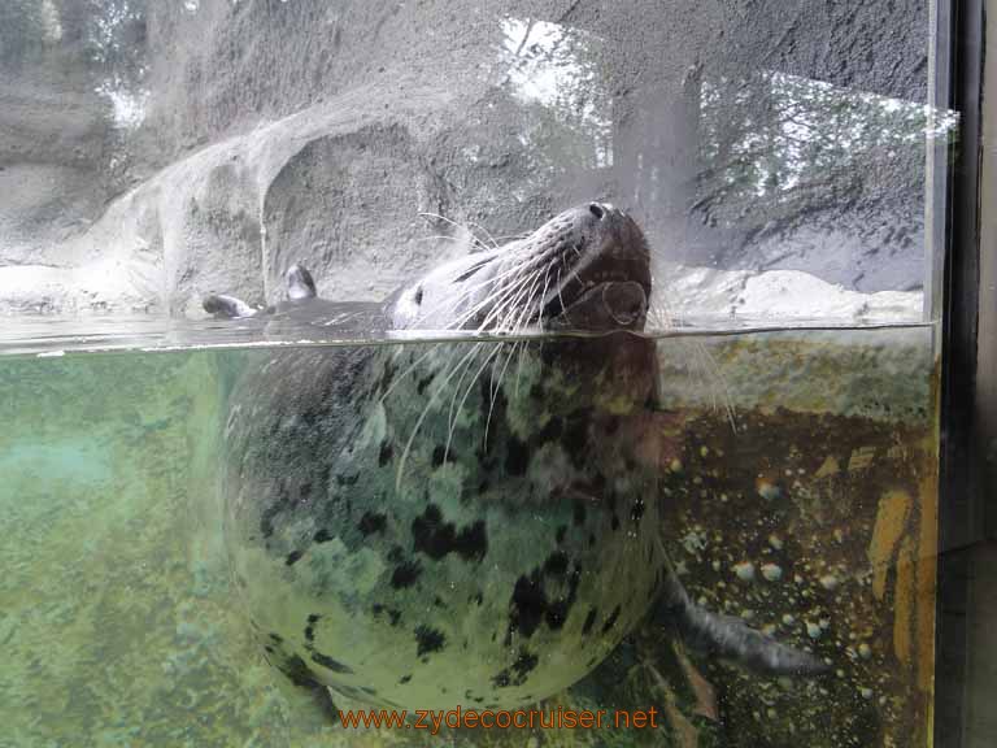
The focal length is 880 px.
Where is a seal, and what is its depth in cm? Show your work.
Pixel: (465, 483)
Edge pixels: (278, 665), (647, 301)
Apparent size = √((647 - 278)² + (665 - 301)²) = 518 px
True size ≈ 62.0 cm
Distance from the camera = focal length × true size / apparent size = 880 × 62.0 / 518 = 105.3 cm
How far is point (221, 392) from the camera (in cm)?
128.1
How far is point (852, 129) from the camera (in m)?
1.421
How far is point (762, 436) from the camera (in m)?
1.165
